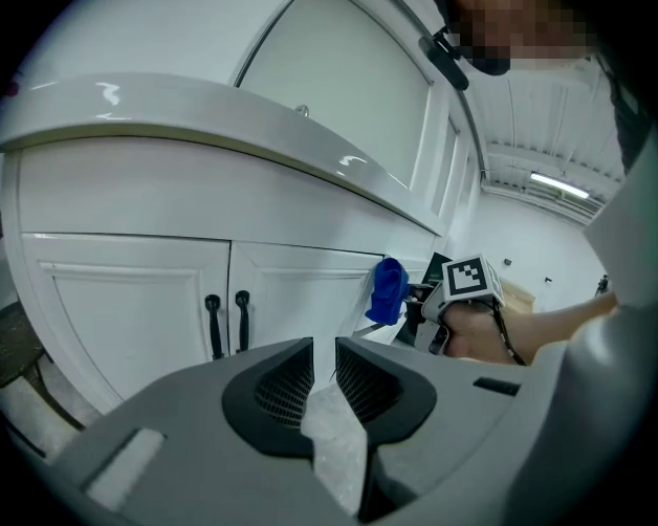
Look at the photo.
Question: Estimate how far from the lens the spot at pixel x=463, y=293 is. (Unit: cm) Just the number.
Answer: 17.5

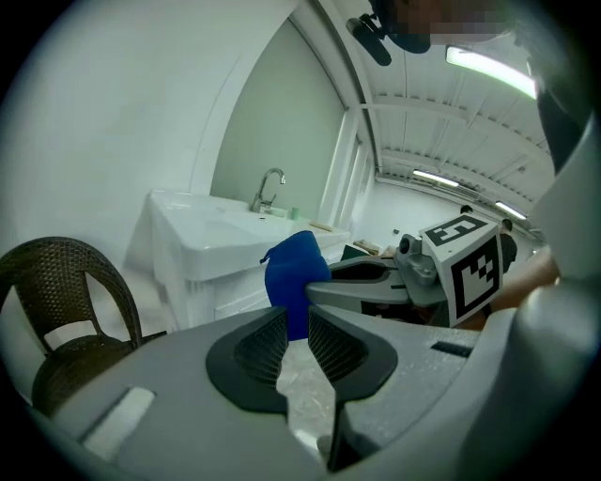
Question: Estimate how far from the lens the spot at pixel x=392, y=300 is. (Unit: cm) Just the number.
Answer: 10.1

